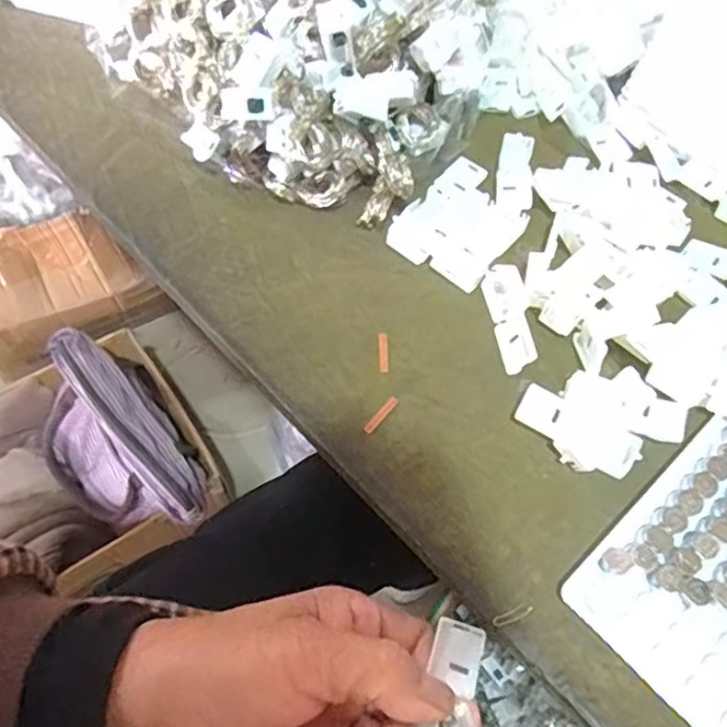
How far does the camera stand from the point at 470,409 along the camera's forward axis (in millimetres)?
314

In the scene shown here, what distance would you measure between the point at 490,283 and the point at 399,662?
189mm

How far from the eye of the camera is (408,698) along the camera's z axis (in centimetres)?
23.2

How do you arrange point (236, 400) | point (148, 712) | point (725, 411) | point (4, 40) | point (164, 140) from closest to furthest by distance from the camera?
1. point (148, 712)
2. point (725, 411)
3. point (164, 140)
4. point (4, 40)
5. point (236, 400)

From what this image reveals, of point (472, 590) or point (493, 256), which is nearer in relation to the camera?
point (472, 590)

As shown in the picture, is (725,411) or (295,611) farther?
(725,411)

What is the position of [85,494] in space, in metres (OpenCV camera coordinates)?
(-0.366, 0.172, 0.864)

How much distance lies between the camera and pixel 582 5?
42.1 cm

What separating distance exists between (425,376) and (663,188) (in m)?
0.19

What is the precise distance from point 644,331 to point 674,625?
0.13 meters

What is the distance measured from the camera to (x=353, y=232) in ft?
1.19

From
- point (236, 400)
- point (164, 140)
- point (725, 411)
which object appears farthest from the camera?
point (236, 400)

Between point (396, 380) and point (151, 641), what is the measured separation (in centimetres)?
15.4

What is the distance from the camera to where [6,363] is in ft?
3.36

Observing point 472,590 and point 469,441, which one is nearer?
point 472,590

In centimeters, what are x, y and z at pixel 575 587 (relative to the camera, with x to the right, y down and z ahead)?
(8.6, 9.1, 26.8)

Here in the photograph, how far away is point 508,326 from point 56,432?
71.7 centimetres

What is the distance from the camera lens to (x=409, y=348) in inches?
12.94

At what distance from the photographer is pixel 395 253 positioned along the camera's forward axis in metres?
0.36

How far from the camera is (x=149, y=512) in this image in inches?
32.56

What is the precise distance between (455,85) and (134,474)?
604mm

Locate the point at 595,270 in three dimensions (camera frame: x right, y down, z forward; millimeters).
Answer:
(116, -47, 329)

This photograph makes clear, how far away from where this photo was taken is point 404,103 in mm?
357
